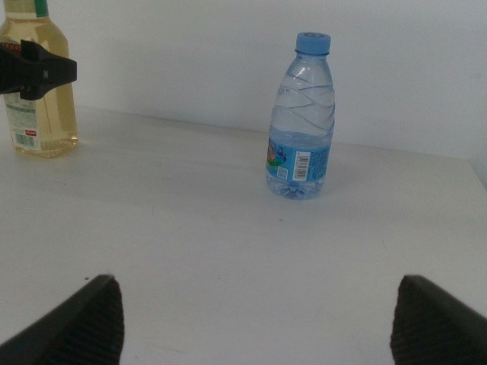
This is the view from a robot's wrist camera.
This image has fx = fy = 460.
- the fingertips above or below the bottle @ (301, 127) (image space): below
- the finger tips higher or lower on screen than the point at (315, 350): higher
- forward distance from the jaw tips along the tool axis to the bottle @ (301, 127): 34.6cm
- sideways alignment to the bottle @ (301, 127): right: 5.6cm
